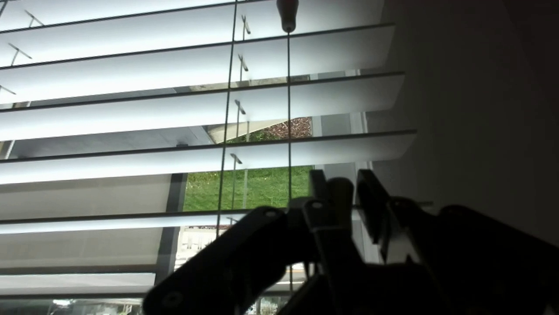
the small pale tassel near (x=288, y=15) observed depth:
23.8 cm
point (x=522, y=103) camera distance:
27.0 cm
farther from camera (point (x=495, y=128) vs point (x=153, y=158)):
point (x=495, y=128)
